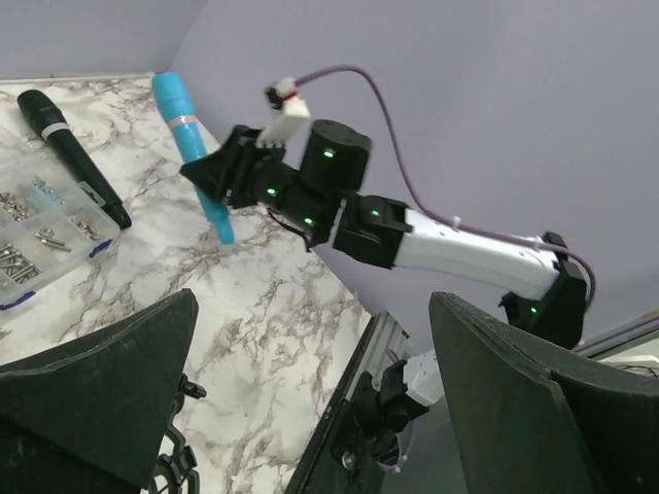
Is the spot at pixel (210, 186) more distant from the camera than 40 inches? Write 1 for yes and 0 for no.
0
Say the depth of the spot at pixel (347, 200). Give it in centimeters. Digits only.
44.3
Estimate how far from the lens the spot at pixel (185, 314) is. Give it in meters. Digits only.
0.138
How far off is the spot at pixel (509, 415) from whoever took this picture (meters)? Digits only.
0.086
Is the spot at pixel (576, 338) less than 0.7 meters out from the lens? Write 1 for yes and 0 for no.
1
